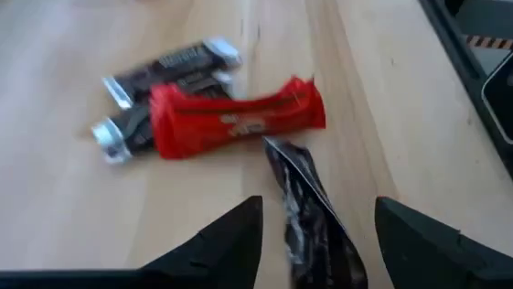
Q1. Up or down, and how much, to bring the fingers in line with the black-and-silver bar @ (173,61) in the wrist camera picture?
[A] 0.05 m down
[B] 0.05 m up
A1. B

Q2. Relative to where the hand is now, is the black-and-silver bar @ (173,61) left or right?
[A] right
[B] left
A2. B

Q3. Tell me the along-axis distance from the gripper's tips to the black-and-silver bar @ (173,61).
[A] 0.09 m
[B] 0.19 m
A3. A

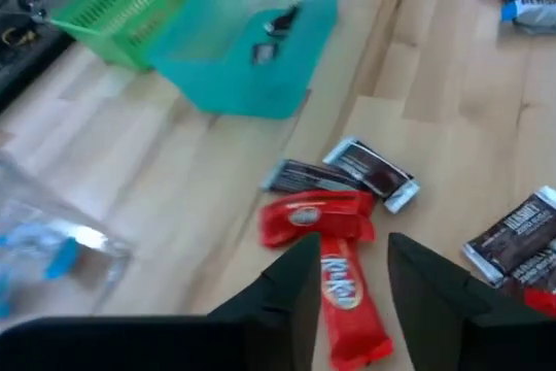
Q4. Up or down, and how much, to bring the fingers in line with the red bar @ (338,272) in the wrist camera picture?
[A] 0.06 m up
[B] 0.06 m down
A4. B

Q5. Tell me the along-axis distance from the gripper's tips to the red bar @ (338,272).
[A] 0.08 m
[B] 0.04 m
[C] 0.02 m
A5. A

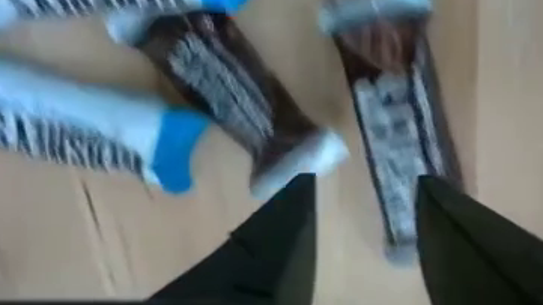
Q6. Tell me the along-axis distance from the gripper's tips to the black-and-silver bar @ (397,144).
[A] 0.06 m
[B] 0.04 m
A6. B

